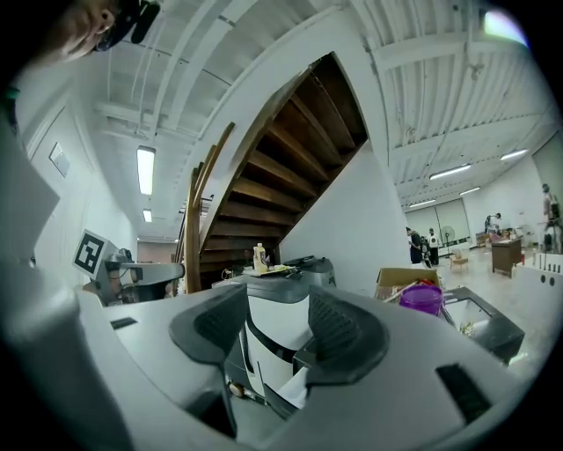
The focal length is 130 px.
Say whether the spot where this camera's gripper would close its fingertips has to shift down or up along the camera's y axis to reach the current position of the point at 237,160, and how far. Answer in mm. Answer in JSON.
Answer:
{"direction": "up", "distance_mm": 536}

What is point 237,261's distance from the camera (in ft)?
6.557

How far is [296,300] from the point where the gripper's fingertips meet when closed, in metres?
0.670

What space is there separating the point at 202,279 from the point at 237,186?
5.101 ft

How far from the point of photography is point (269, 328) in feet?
1.956

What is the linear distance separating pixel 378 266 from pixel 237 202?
176.7 cm

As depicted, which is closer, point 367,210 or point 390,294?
point 390,294

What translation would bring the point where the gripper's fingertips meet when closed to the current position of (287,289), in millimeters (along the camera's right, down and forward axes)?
(50, 322, 584)

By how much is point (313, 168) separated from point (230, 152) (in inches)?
38.93

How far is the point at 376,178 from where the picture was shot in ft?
4.617

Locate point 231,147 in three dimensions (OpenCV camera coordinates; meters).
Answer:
(-0.534, -0.836, 1.323)

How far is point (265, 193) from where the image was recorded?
136.6 cm

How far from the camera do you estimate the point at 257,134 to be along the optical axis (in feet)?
2.737

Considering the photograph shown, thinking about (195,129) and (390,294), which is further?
(195,129)

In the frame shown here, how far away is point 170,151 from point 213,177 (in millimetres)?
739

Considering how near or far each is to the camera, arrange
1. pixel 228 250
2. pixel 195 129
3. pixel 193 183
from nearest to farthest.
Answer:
pixel 195 129 < pixel 193 183 < pixel 228 250

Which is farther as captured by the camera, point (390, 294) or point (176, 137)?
point (176, 137)

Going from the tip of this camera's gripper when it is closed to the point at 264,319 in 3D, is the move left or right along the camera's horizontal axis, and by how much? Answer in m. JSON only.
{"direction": "left", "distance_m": 0.075}

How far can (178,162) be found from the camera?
1.640m

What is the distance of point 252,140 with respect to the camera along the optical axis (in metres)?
0.868

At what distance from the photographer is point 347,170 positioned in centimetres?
161.9

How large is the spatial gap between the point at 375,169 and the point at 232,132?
1.726 meters

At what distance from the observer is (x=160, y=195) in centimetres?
238.6

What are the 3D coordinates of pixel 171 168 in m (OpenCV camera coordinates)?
(-1.766, -0.871, 1.715)

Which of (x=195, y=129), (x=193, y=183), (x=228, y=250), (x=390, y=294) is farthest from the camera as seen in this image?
(x=228, y=250)

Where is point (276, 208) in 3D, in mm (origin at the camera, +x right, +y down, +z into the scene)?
(-37, -182, 1728)

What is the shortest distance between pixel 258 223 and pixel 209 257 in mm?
816
